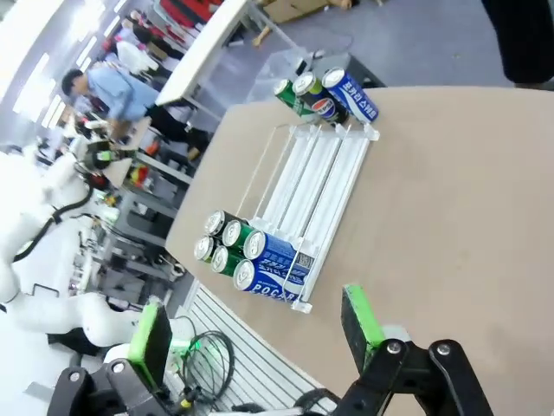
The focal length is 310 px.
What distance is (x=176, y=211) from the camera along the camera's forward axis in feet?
8.880

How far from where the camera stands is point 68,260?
2193 millimetres

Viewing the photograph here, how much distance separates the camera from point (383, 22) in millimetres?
2090

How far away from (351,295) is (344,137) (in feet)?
1.894

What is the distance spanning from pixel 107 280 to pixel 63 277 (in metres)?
1.008

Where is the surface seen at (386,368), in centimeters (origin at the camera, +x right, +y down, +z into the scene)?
(3.5, 5.0, 8.9)

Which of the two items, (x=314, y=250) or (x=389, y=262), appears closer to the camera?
(x=389, y=262)

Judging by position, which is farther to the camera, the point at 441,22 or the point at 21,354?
the point at 21,354

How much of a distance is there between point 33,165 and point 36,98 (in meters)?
2.031

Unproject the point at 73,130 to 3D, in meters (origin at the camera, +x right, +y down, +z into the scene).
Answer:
(-2.720, -1.126, 3.475)

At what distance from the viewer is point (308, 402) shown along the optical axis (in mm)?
631

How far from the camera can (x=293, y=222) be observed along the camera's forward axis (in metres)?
0.676

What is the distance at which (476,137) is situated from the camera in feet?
1.464

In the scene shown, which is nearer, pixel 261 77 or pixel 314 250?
pixel 314 250

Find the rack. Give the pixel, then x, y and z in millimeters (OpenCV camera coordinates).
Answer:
(304,169), at (62, -104, 713)

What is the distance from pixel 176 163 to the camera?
3.180 metres

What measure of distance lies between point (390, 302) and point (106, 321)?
2.527 ft

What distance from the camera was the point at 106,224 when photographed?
236.5 centimetres
